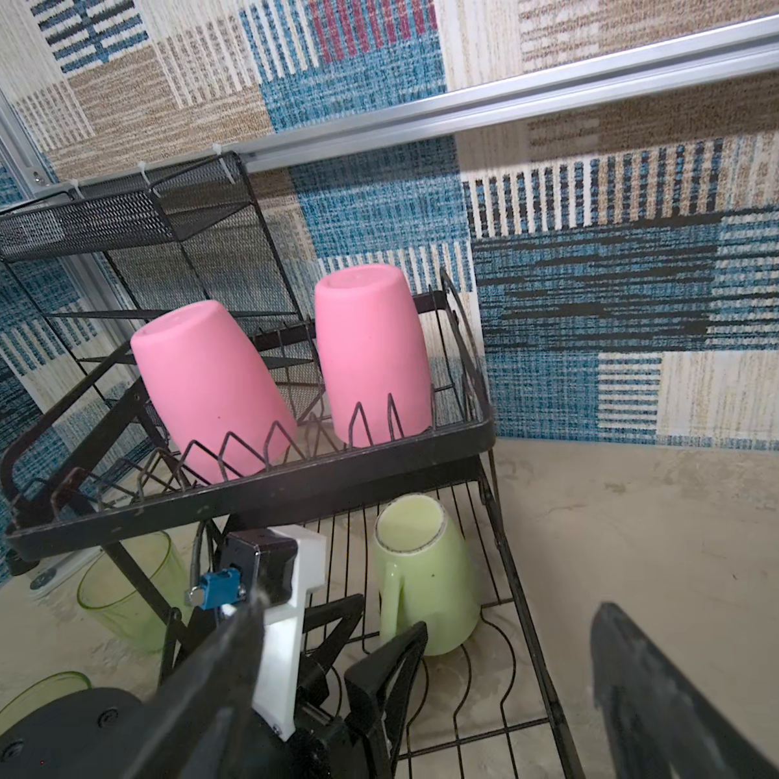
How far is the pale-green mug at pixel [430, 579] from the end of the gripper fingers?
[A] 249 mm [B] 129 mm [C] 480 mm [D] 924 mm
A
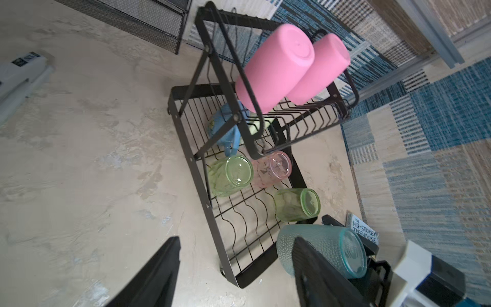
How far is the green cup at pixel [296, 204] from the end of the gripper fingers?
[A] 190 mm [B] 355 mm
B
